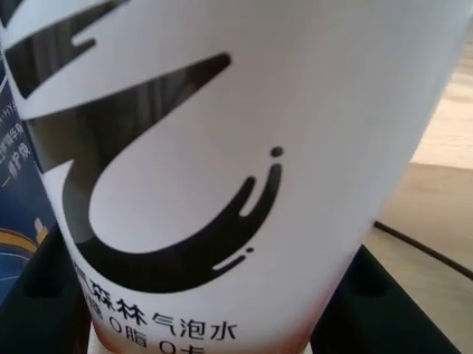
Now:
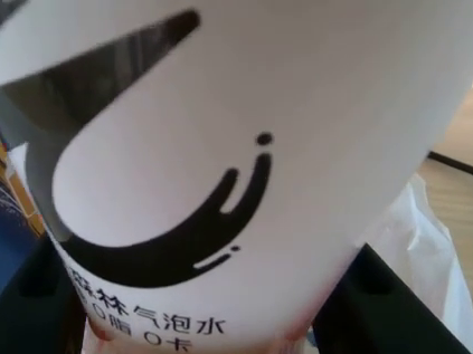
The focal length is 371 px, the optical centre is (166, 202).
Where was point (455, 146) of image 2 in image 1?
[400, 217]
